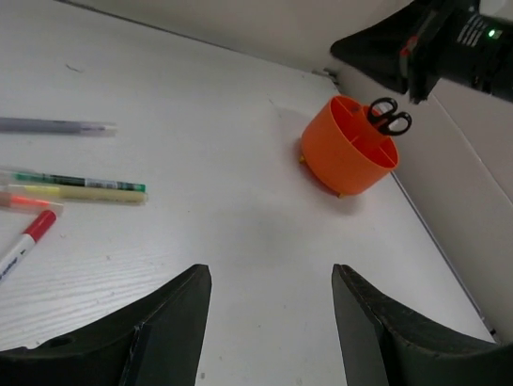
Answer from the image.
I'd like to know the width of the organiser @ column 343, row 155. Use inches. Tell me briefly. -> For the organiser @ column 343, row 155, the width is 4 inches.
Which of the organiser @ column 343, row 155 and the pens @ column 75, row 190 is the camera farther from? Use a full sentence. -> Of the organiser @ column 343, row 155 and the pens @ column 75, row 190, the one with the larger depth is the organiser.
